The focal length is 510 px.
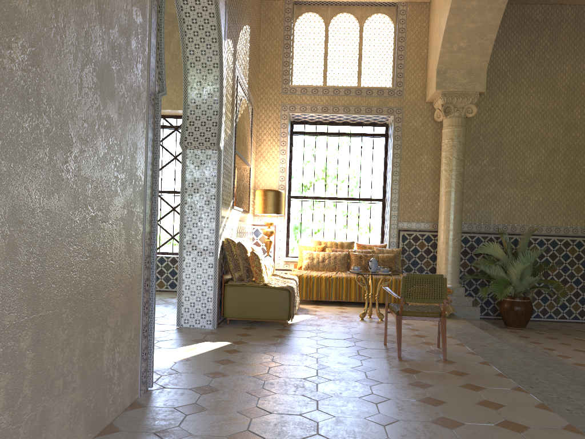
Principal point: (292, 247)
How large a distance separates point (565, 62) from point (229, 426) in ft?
44.0

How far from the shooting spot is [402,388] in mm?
5724

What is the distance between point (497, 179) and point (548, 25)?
4.22 metres

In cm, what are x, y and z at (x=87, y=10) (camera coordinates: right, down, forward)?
(-148, -171, 366)

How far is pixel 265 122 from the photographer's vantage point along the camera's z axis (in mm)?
13686

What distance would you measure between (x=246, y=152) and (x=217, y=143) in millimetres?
3329

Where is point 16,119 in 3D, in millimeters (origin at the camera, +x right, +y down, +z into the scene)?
(-1559, -725, 2854)

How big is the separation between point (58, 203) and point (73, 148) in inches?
17.3

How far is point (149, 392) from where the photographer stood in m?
5.24

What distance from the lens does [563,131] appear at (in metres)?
13.3

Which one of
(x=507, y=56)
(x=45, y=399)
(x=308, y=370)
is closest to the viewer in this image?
(x=45, y=399)

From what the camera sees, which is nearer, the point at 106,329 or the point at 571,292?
the point at 106,329

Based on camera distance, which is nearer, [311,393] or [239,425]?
[239,425]

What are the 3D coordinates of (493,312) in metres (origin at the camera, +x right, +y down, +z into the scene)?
(5.37, 1.73, 13.53)

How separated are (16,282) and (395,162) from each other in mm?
11741

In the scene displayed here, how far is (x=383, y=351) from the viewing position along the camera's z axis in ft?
24.7

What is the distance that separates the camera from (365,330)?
30.2ft

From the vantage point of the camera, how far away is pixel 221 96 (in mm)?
8673

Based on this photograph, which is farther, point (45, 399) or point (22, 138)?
point (45, 399)

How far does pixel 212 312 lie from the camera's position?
28.8 feet

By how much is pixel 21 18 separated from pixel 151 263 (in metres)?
2.84

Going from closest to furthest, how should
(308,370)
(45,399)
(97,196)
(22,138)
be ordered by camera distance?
1. (22,138)
2. (45,399)
3. (97,196)
4. (308,370)

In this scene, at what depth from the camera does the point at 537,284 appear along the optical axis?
1345cm
